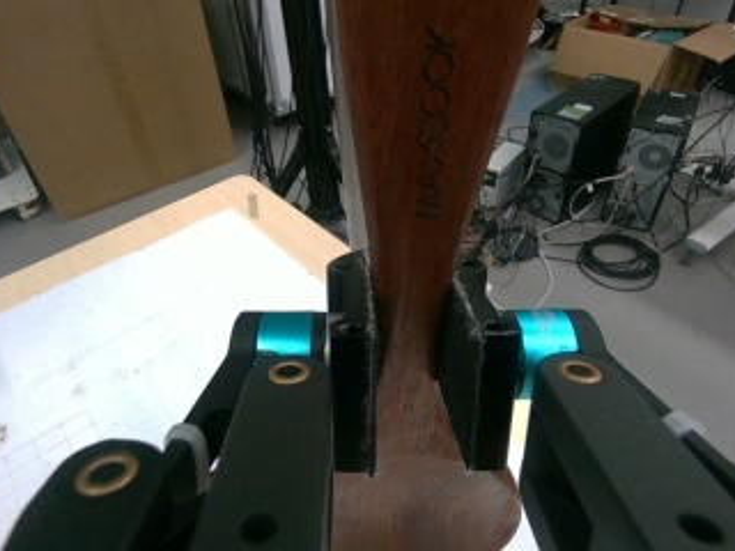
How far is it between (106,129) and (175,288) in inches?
58.64

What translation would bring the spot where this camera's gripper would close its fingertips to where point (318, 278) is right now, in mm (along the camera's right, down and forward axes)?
(-62, -2, 459)

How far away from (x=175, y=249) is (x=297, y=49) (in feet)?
3.028

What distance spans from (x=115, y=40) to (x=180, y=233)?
135.5 cm

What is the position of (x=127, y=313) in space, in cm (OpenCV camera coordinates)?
(-26.8, 4.2, 54.6)

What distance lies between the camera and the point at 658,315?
1337 millimetres

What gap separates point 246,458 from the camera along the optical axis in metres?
0.053

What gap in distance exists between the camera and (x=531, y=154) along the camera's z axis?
1.608 metres

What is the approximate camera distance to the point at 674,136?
1.395 meters

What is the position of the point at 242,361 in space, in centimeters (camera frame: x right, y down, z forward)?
(-2.0, 1.4, 8.0)

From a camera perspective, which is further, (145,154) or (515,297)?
(145,154)

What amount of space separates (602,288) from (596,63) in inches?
50.66

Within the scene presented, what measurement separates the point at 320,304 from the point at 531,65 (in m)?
2.641

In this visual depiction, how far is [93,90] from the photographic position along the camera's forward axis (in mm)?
1670

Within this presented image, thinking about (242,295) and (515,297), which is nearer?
(242,295)

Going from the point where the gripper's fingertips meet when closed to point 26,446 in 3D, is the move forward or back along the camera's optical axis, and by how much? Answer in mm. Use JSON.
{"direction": "forward", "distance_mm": 314}

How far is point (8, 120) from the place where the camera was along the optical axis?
1581 mm

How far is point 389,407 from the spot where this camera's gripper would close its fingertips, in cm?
2.3

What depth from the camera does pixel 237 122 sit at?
2.336 m

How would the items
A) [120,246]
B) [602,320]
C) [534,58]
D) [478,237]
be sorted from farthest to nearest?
1. [534,58]
2. [478,237]
3. [602,320]
4. [120,246]

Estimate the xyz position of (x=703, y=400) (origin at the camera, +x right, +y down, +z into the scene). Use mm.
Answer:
(755, 282, 1141)

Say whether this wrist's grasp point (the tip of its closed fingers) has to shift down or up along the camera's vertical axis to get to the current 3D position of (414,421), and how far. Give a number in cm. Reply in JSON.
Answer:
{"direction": "down", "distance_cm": 2.5}

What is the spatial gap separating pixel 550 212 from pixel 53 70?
5.517 ft

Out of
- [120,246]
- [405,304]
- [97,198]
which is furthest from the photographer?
[97,198]

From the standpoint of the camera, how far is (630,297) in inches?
54.88

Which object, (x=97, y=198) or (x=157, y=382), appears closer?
(x=157, y=382)

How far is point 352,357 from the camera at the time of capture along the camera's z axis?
77 millimetres
